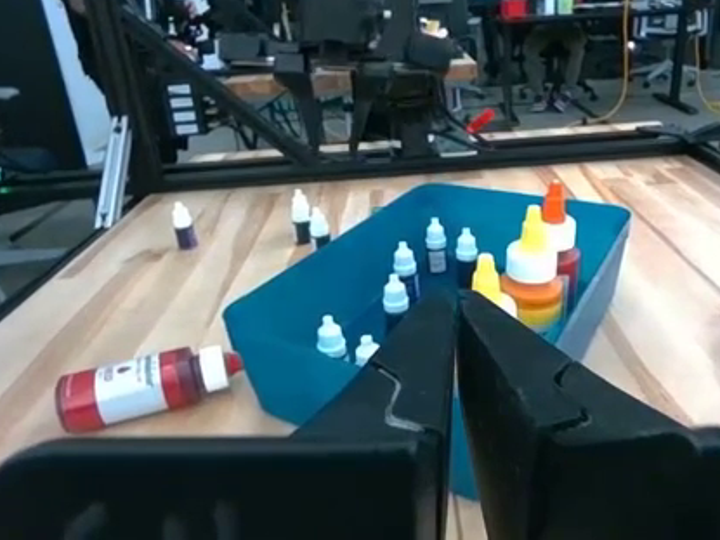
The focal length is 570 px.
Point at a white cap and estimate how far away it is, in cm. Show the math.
Pixel: (212, 365)
Endpoints: (209, 348), (217, 389)
Size in the image = √((217 − 209)² + (389 − 348)²) = 42 px
Physical size ≈ 2.6 cm
Depth = focal length × physical size / size in the image = 570 × 2.6 / 42 = 35.3 cm
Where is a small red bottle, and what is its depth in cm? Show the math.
Pixel: (162, 382)
Endpoints: (141, 356), (155, 412)
Size in the image = √((155 − 141)² + (412 − 356)²) = 58 px
Physical size ≈ 3.4 cm
Depth = focal length × physical size / size in the image = 570 × 3.4 / 58 = 33.4 cm
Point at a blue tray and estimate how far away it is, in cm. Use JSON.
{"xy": [332, 285], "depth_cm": 40.7}
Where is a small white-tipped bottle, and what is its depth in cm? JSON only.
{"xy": [335, 337], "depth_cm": 34.7}
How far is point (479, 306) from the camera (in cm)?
9.9
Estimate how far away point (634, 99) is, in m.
3.79
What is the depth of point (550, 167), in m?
0.74
